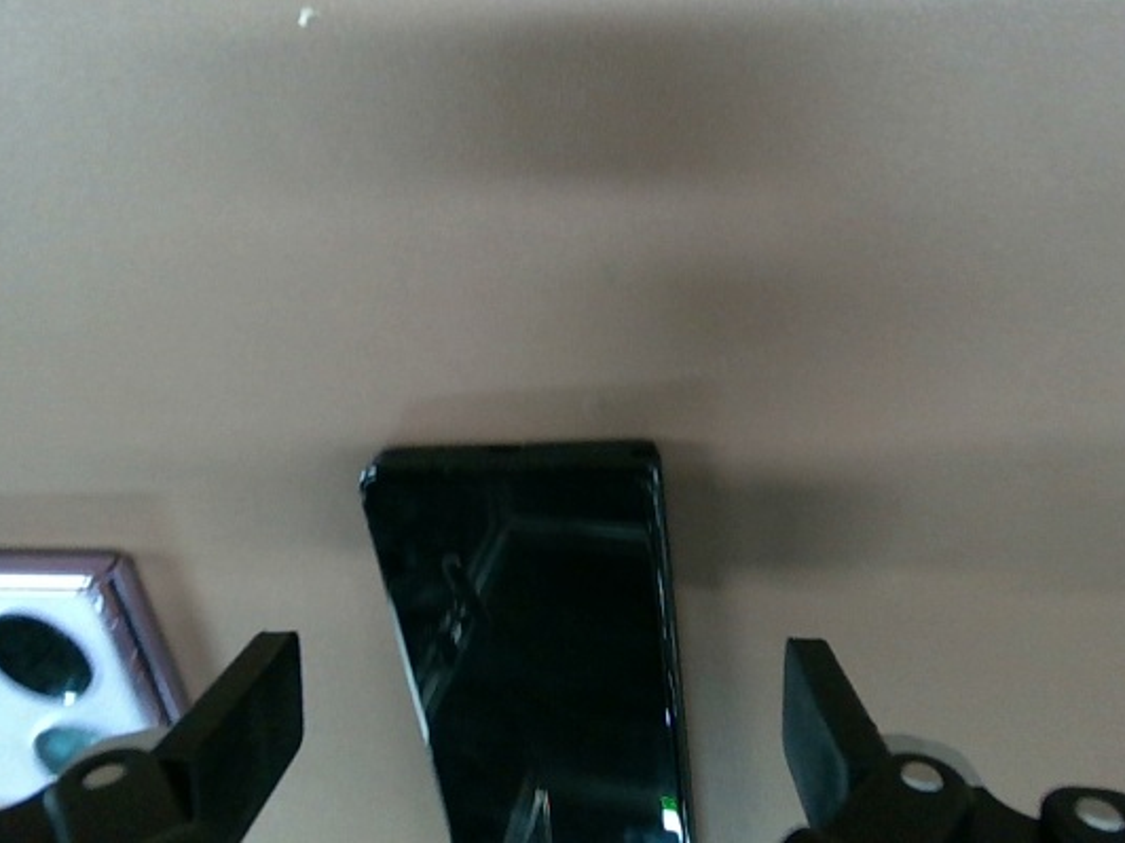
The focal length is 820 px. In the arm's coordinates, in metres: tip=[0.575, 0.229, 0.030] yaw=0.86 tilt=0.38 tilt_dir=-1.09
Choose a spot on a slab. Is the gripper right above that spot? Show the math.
Slab: at (527, 656)
Where the gripper would land: (570, 558)
Gap right in the picture ≈ -0.012 m
Gap up in the picture ≈ -0.033 m
Picture right, in the arm's axes = (cos(yaw), sin(yaw)) = (cos(0.86), sin(0.86)) = (0.652, 0.758)
Picture up, in the arm's axes = (-sin(yaw), cos(yaw)) = (-0.758, 0.652)
Move = gap right * picture right + gap up * picture up = -0.012 * (0.652, 0.758) + (-0.033) * (-0.758, 0.652) = (0.017, -0.031) m
Goal = tip + move = (0.575, 0.229) + (0.017, -0.031) = (0.592, 0.198) m
Length of the move = sqrt(0.017^2 + (-0.031)^2) = 0.035 m
Lined up (within 0.02 m)? 0.035 >= 0.02, so no
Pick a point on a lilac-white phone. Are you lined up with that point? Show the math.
Lilac-white phone: at (22, 672)
Where the gripper would land: (570, 558)
Gap right in the picture ≈ -0.159 m
Gap up in the picture ≈ -0.053 m
Picture right, in the arm's axes = (cos(yaw), sin(yaw)) = (cos(0.86), sin(0.86)) = (0.652, 0.758)
Picture up, in the arm's axes = (-sin(yaw), cos(yaw)) = (-0.758, 0.652)
Move = gap right * picture right + gap up * picture up = -0.159 * (0.652, 0.758) + (-0.053) * (-0.758, 0.652) = (-0.063, -0.155) m
Goal = tip + move = (0.575, 0.229) + (-0.063, -0.155) = (0.512, 0.074) m
Length of the move = sqrt((-0.063)^2 + (-0.155)^2) = 0.167 m
Lined up (within 0.02 m)? 0.167 >= 0.02, so no
